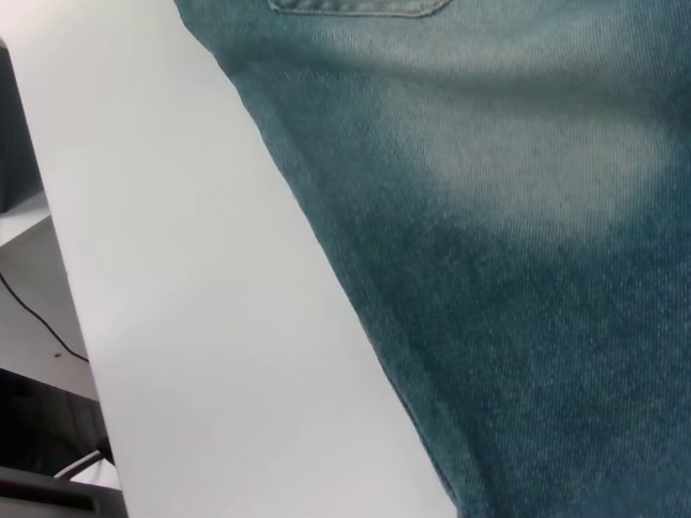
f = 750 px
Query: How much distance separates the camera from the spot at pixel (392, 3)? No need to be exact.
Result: 31 cm.
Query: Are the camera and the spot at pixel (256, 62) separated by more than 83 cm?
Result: No.
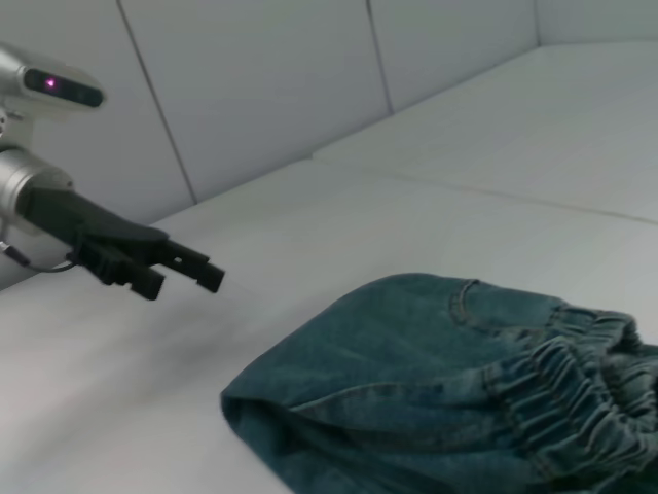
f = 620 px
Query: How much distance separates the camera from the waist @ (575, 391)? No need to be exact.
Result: 29 cm.
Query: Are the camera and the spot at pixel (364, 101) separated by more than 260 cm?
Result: No.
